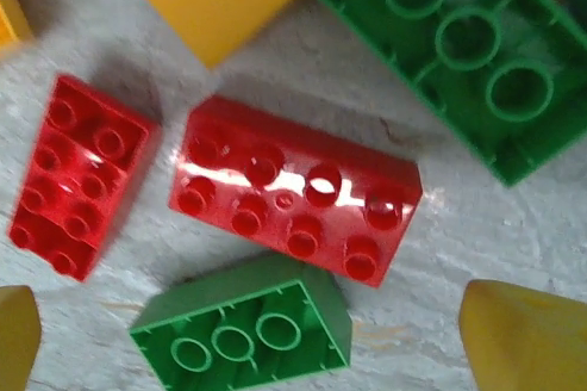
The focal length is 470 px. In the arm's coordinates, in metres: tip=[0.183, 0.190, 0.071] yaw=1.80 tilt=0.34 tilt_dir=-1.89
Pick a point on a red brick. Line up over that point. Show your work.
Red brick: pixel (294, 190)
Where the gripper would land: (285, 230)
Gap right in the image ~ 0.002 m
Gap up in the image ~ 0.011 m
Image right, in the arm's axes = (cos(yaw), sin(yaw)) = (cos(1.80), sin(1.80)) = (-0.227, 0.974)
Image up, in the arm's axes = (-sin(yaw), cos(yaw)) = (-0.974, -0.227)
Move = gap right * image right + gap up * image up = 0.002 * (-0.227, 0.974) + 0.011 * (-0.974, -0.227) = (-0.011, -0.001) m
New position = tip + move = (0.183, 0.190) + (-0.011, -0.001) = (0.172, 0.189) m
Length of the move = sqrt((-0.011)**2 + (-0.001)**2) = 0.011 m
Lined up to begin with (within 0.02 m)? 0.011 < 0.02, so yes
